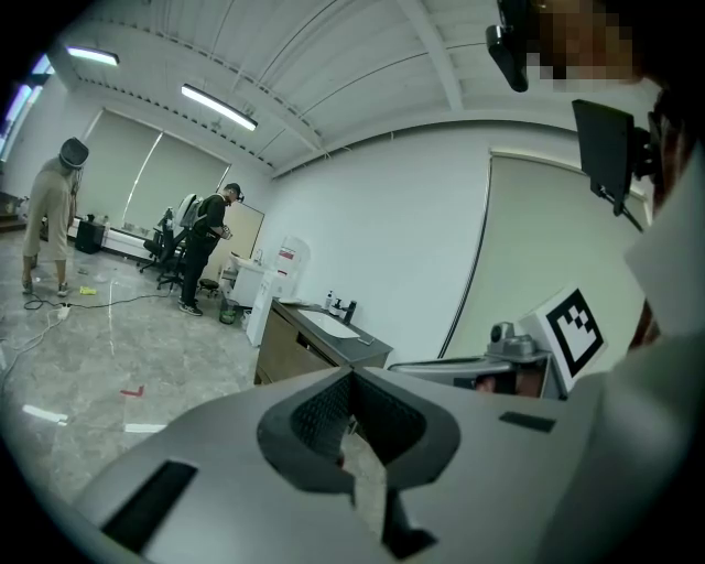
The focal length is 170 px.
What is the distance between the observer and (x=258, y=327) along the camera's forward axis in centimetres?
168.1

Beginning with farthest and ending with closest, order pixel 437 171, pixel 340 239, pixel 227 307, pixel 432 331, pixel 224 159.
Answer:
pixel 224 159 → pixel 227 307 → pixel 340 239 → pixel 437 171 → pixel 432 331

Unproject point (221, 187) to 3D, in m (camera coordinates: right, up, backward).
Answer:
(-2.737, 2.033, -2.669)

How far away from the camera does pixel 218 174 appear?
8.507ft

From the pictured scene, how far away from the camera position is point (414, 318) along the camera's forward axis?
1014 millimetres

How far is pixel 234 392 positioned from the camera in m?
0.961

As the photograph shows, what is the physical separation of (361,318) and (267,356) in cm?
76.6

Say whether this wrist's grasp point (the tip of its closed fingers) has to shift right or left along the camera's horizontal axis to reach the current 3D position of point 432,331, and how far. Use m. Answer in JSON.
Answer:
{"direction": "right", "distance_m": 0.478}

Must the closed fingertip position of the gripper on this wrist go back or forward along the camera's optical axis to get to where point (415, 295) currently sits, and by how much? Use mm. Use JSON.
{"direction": "forward", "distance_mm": 930}

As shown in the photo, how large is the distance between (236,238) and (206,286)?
1.190 m

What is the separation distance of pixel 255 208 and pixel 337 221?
2749 mm

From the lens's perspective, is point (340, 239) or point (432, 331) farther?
point (340, 239)

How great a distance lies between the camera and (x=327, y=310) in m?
1.436

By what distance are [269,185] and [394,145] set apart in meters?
3.201

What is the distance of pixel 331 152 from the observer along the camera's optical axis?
2.187 metres

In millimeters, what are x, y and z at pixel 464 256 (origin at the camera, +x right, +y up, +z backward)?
(685, 173, -898)

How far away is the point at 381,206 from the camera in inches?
53.54

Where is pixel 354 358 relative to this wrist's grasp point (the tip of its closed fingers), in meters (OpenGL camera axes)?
(0.001, -0.290, -0.618)

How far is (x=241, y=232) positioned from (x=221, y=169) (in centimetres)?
156.8

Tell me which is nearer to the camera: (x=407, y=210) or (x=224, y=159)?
(x=407, y=210)

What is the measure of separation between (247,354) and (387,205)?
6.512 ft

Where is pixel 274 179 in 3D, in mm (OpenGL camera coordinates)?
(-1868, 2549, -3408)

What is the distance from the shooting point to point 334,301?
4.617ft

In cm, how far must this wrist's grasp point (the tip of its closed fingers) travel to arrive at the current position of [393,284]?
108.2

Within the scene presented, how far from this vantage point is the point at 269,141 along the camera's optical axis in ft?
7.700

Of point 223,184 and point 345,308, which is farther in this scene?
point 223,184

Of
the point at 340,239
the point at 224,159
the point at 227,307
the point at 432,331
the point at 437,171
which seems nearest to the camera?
the point at 432,331
